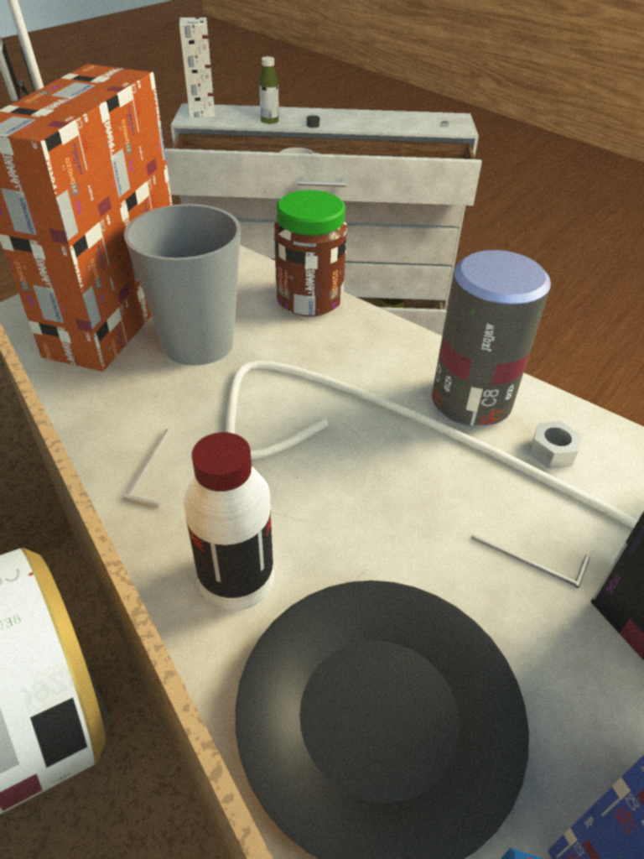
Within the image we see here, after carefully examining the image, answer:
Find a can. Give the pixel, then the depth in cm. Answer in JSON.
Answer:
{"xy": [488, 335], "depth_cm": 45.3}

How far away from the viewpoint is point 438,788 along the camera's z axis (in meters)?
0.325

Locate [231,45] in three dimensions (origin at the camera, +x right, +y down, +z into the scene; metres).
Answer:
(-0.590, -2.512, 4.288)

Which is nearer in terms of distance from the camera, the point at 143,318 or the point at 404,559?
the point at 404,559

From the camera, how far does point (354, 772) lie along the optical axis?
331 millimetres

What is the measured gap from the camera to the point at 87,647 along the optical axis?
1.234ft

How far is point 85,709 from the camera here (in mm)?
188

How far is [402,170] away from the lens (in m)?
1.581

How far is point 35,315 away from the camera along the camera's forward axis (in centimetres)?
53.2

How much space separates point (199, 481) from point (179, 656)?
114 mm

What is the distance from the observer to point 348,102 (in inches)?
140.40

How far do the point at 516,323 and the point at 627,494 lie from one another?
15.0 cm

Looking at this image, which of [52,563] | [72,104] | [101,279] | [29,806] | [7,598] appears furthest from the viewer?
[101,279]

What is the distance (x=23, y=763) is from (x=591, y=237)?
2749mm

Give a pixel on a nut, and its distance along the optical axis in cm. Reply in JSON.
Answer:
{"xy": [558, 438], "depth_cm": 50.1}

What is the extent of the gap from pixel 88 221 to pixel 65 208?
0.029m

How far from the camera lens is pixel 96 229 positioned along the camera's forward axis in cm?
50.0

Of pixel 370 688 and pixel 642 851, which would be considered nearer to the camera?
pixel 642 851

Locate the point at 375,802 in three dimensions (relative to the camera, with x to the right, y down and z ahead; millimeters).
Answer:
(26, 183, 321)
